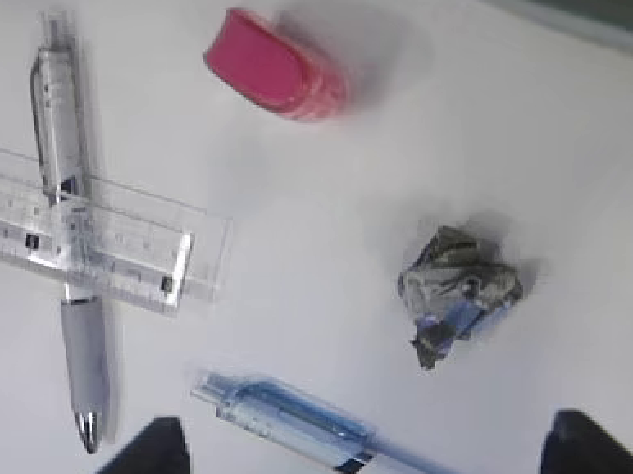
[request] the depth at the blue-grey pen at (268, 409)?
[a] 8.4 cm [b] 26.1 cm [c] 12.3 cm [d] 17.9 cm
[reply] [b] 26.1 cm
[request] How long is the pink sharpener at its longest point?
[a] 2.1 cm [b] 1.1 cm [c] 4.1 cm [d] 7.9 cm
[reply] [c] 4.1 cm
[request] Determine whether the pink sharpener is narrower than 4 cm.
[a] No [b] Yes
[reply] [b] Yes
